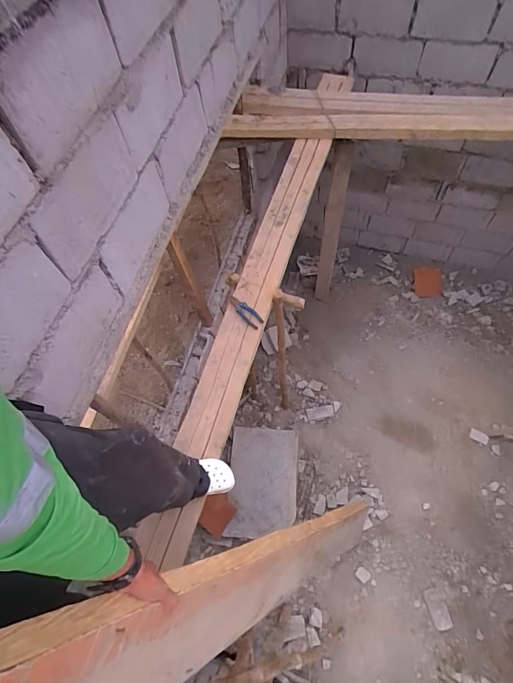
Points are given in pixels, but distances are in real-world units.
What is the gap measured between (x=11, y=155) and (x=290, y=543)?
1.20 metres

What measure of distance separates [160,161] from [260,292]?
1.987ft

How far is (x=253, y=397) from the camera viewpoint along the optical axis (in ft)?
9.41

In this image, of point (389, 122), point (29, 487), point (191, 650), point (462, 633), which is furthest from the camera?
point (462, 633)

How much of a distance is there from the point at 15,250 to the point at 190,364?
4.389ft

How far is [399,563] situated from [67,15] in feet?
9.21

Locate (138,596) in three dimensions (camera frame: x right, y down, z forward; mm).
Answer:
(-193, 420, 616)

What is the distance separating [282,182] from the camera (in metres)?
1.85

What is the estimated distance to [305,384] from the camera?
2931mm

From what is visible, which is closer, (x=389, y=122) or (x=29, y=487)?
(x=29, y=487)

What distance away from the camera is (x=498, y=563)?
7.273 ft

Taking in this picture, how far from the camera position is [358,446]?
260.6 centimetres

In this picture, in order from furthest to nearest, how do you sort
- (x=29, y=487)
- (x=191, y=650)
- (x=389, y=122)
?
(x=389, y=122), (x=191, y=650), (x=29, y=487)

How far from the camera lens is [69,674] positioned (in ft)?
1.66

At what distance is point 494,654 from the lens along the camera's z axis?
2005 mm

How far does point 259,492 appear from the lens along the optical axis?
2.44 m

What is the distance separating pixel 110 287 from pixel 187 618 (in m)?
0.85

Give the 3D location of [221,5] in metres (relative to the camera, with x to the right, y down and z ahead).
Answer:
(-0.120, -1.157, 1.325)

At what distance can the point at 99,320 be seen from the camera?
3.568ft

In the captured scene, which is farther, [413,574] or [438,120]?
[413,574]

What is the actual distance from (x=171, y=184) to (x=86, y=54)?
1.633 feet

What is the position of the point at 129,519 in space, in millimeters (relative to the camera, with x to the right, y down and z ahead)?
(-234, 331, 695)

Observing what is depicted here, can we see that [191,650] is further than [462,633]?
No
